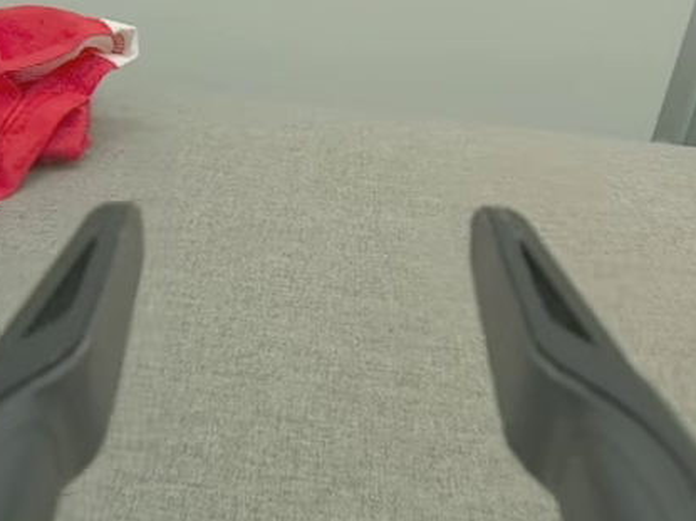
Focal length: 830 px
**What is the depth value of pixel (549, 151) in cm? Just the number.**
45.5

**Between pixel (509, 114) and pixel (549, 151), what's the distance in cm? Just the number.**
35.4

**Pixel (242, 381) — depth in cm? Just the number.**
27.8

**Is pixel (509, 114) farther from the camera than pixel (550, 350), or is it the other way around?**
pixel (509, 114)

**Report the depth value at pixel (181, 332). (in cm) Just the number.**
29.4

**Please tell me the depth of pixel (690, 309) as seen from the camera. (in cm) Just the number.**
33.6

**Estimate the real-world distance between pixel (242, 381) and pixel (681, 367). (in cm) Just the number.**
15.8

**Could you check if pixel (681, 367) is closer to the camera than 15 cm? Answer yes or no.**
no

